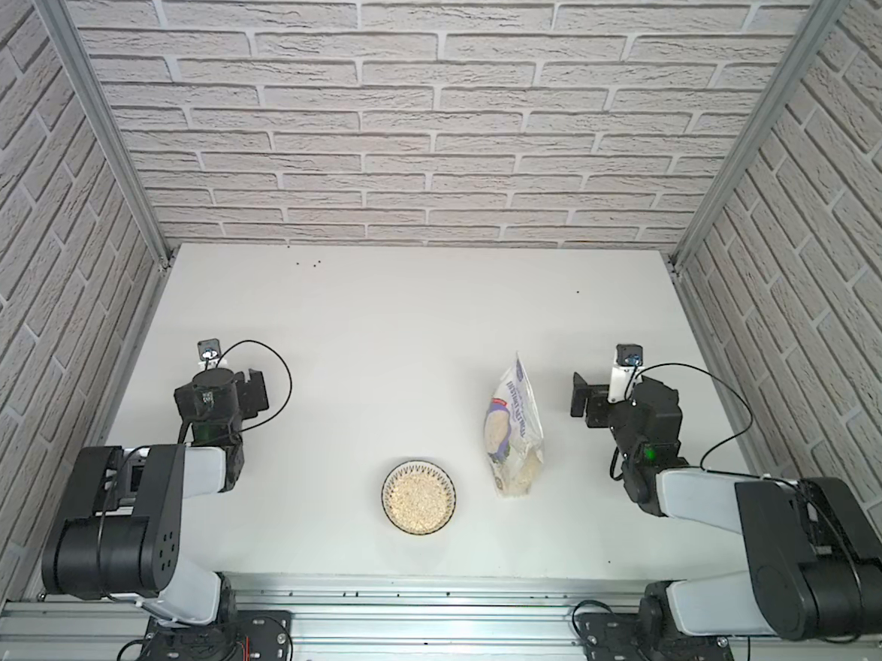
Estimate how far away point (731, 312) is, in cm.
109.0
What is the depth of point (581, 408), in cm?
87.1
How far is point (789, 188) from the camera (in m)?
0.94
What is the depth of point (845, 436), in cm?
80.8
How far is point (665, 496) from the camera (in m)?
0.66
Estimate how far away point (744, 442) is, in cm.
96.7
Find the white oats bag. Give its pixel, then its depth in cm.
(513, 430), 81.2 cm
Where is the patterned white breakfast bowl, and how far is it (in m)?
(418, 496), 0.830 m
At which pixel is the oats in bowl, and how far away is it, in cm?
(418, 499), 82.8 cm
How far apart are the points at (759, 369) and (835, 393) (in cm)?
17.5
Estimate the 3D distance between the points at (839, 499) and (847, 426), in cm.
43.1
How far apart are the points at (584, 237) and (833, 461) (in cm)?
60.9
